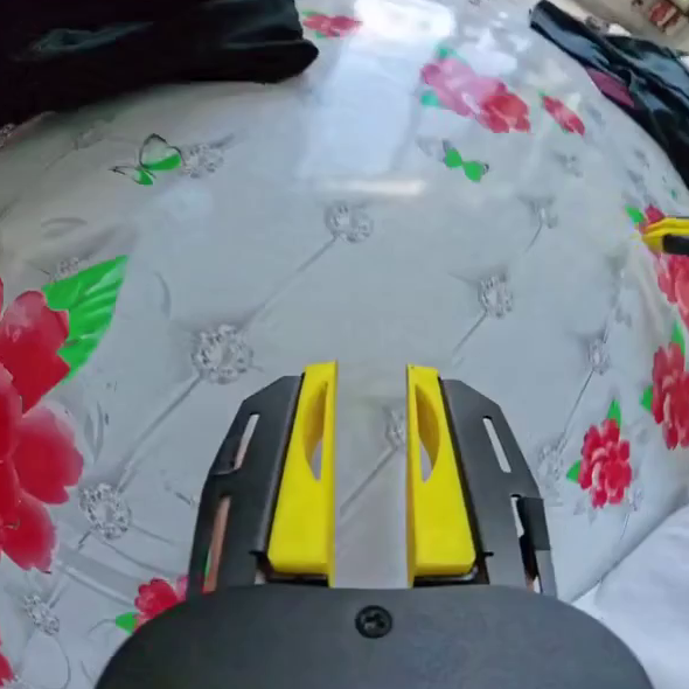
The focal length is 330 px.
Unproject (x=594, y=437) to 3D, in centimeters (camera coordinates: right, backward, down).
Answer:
(19.9, -20.7, 7.2)

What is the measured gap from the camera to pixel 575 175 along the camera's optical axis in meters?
0.279

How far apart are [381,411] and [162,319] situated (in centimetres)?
13.5

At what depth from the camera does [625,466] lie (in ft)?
0.678

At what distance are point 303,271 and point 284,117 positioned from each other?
136 millimetres

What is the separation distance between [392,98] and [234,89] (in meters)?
0.137

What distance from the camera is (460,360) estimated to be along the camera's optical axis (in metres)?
0.199

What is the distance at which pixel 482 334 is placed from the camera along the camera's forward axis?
8.15 inches

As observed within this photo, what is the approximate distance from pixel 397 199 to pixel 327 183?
0.050m

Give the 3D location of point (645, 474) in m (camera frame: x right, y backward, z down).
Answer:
(0.281, -0.209, 0.120)

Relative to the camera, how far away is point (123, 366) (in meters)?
0.161

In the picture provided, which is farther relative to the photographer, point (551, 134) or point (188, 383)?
point (551, 134)

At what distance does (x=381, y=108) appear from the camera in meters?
0.241

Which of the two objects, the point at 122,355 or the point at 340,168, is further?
the point at 340,168

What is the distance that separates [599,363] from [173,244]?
0.330 m

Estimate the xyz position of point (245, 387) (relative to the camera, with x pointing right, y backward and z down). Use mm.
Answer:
(-53, -172, 22)

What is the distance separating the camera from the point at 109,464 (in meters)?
0.148

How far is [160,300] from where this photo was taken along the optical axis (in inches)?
6.81

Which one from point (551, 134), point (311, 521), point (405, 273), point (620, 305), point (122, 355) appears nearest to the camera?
point (311, 521)

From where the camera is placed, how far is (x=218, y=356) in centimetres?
17.3

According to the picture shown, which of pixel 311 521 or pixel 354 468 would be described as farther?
pixel 354 468

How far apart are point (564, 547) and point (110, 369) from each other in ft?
1.070

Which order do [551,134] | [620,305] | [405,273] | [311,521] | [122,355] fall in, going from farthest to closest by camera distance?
[551,134] > [620,305] > [405,273] > [122,355] > [311,521]
